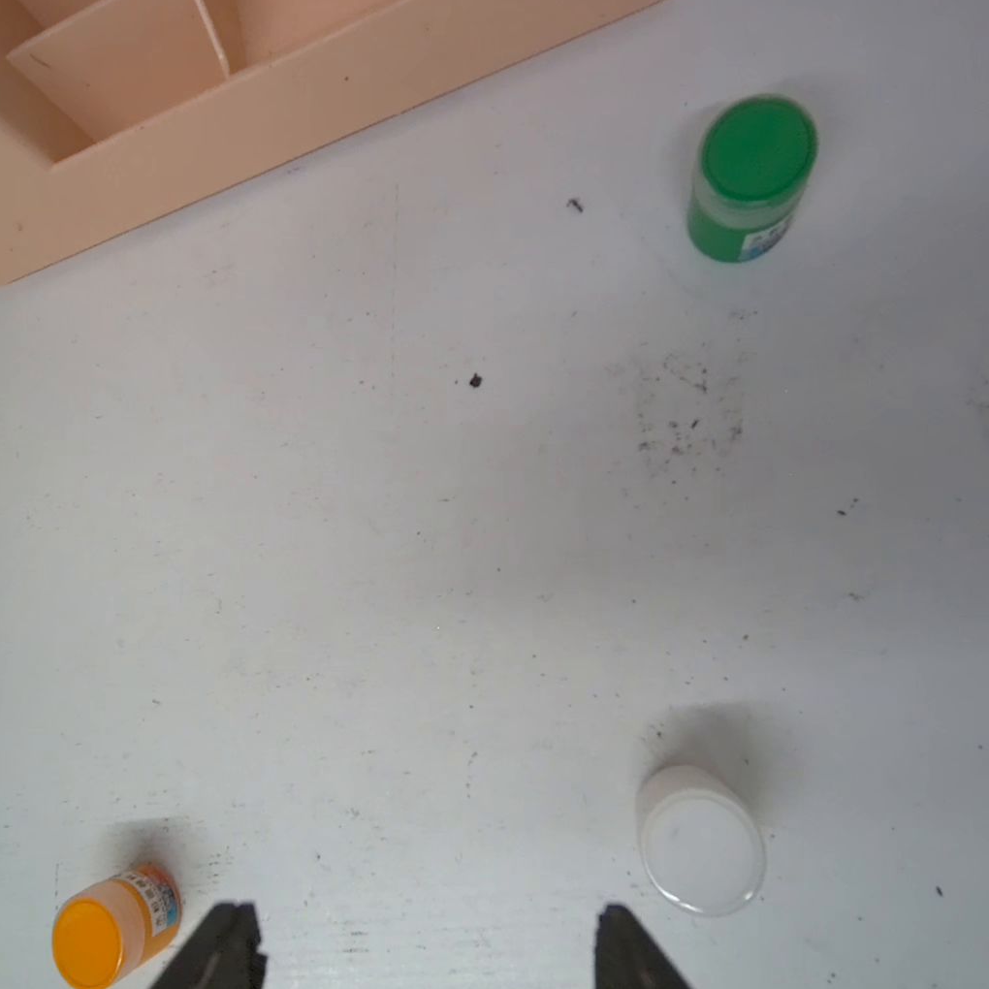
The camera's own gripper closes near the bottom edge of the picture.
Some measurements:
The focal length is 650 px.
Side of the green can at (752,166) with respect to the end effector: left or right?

To line up with the green can at (752,166), the gripper must shift right.

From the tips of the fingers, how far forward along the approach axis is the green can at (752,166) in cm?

The gripper's remaining advance to be level with the green can at (752,166) is 16.3 cm.

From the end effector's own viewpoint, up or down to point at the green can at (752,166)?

For the fingers to point right at the green can at (752,166), the wrist-cam view says move up.

